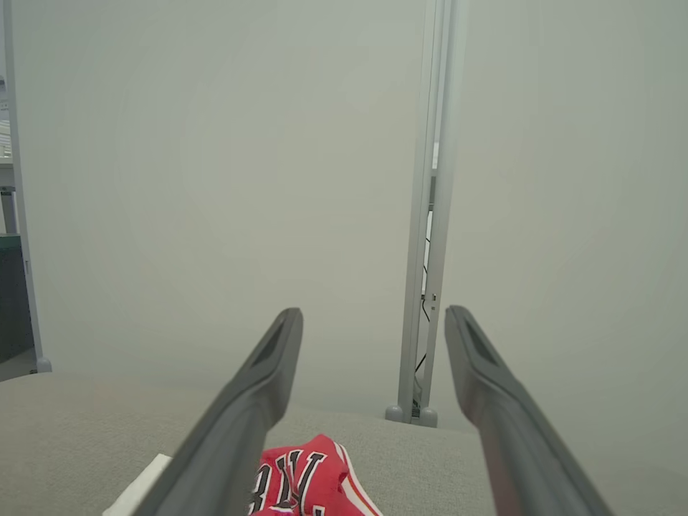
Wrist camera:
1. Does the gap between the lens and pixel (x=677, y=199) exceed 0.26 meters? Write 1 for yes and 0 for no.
1
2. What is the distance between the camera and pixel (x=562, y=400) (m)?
0.671 meters
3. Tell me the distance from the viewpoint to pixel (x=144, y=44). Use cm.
78.2 centimeters
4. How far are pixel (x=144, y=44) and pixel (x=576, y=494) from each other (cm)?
100.3 centimeters
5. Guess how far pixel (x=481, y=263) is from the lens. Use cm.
68.6 centimeters
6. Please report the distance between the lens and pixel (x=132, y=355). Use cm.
89.4 centimeters
